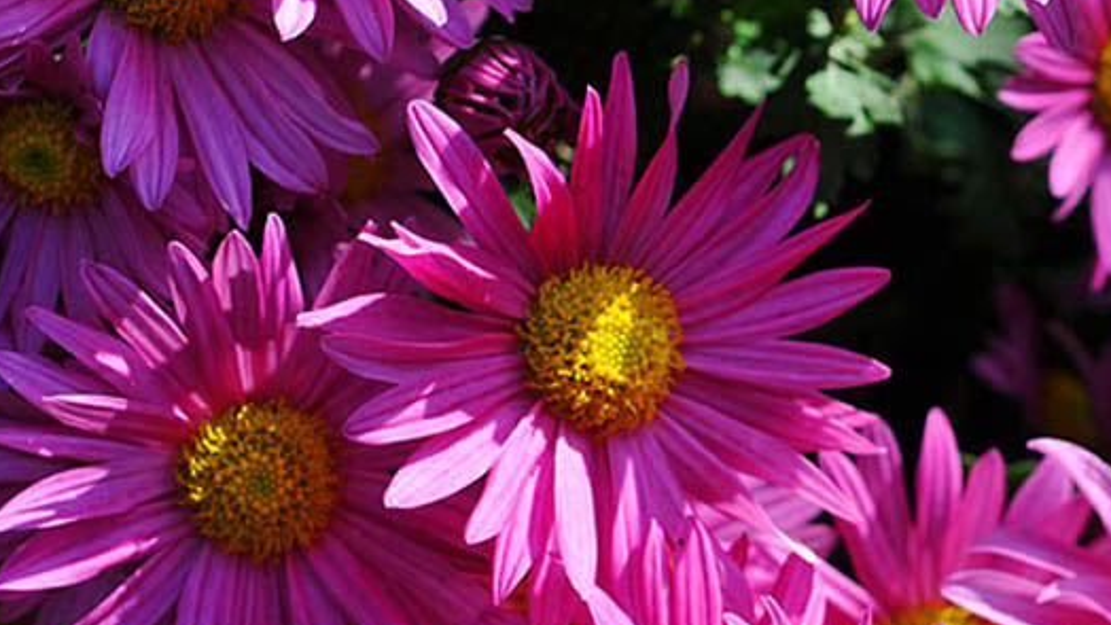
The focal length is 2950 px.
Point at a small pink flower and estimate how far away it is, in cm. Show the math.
Pixel: (605, 342)
Opposite edges: (353, 416), (883, 276)
Size in pixels = √((883 - 353)² + (416 - 276)²) = 548 px
True size ≈ 5.3 cm
Depth = focal length × true size / size in pixels = 2950 × 5.3 / 548 = 28.5 cm
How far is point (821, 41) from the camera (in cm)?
30.9
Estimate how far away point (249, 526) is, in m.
0.280
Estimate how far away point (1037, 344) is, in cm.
34.5
